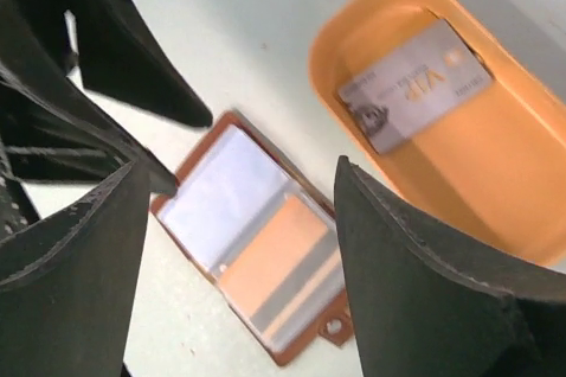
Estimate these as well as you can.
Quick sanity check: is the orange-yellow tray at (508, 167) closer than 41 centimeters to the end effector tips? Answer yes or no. Yes.
